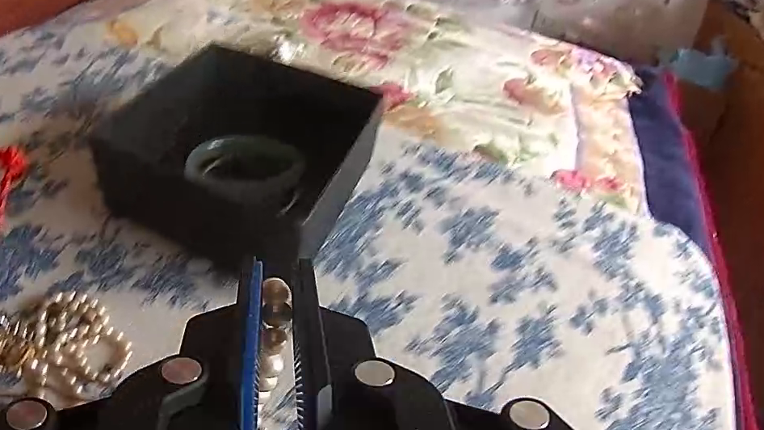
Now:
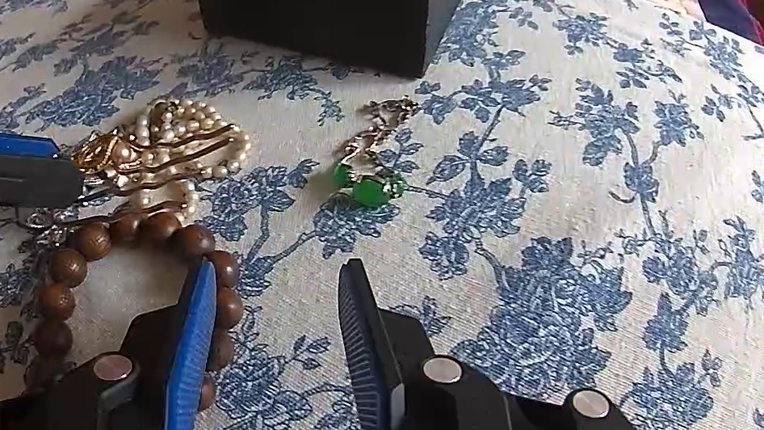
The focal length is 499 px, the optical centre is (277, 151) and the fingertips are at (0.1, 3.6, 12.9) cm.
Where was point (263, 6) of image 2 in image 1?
[154, 210]
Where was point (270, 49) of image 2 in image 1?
[161, 242]
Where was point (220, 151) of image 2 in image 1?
[105, 356]
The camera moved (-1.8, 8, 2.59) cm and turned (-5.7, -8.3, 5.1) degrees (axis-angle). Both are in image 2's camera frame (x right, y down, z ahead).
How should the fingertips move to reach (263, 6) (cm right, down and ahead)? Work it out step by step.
Match in image 1: (154, 210)
Lens distortion: small
Without the rotation = (154, 210) rotated by (5.7, 8.3, -5.1) degrees = (232, 166)
Shift in y = 166 − 6 = 160 px
Pixels from centre = 166 − 151 = 15 px
Depth = (focal length × move down − pixels from centre × move ahead) / shift = (499 × 8 − 15 × 2.59) / 160 = (3992 − 38.85) / 160 = 3953.15 / 160 = 24.7 cm
Right of the camera ≈ -0.7 cm
Down from the camera ≈ -7.4 cm
From the fingertips = (right, down, depth) − fingertips = (-0.7, -7.4, 24.7) − (0.1, 3.6, 12.9) = (-0.8, -11.0, 11.8) cm
Between the fingers? no
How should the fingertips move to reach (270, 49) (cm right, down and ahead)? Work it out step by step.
Match in image 1: (161, 242)
Lens distortion: small
Without the rotation = (161, 242) rotated by (5.7, 8.3, -5.1) degrees = (242, 196)
Shift in y = 196 − 49 = 147 px
Pixels from centre = 196 − 151 = 45 px
Depth = (focal length × move down − pixels from centre × move ahead) / shift = (499 × 8 − 45 × 2.59) / 147 = (3992 − 116.55) / 147 = 3875.45 / 147 = 26.4 cm
Right of the camera = (x − centre x) × depth / focal length = (270 − 277) × 26.4 / 499 = -0.4 cm
Down from the camera = (y − centre y) × depth / focal length = (49 − 151) × 26.4 / 499 = -5.4 cm
From the fingertips = (right, down, depth) − fingertips = (-0.4, -5.4, 26.4) − (0.1, 3.6, 12.9) = (-0.5, -9.0, 13.5) cm
Between the fingers? no
